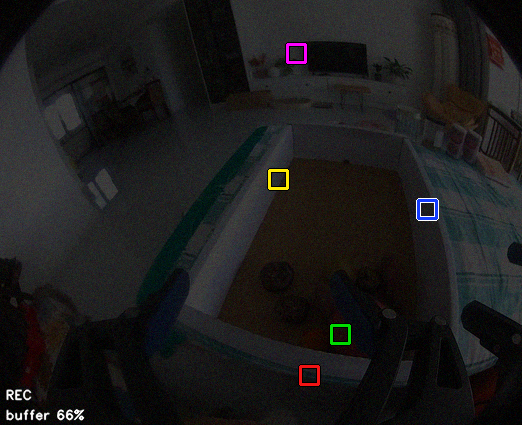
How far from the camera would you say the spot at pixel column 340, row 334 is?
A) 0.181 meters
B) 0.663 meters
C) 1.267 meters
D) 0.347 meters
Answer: A
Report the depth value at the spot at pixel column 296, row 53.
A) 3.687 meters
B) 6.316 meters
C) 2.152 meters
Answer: C
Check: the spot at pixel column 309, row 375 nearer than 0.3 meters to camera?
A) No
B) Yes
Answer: B
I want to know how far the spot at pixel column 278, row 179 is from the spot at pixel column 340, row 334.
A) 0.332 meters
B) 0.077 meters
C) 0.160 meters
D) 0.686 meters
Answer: A
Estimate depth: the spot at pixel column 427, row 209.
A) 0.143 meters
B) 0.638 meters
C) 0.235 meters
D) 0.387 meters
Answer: C
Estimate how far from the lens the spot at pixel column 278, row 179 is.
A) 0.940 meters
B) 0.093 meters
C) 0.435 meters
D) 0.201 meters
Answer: C
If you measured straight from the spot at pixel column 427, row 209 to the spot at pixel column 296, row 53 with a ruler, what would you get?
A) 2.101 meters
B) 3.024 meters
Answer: B
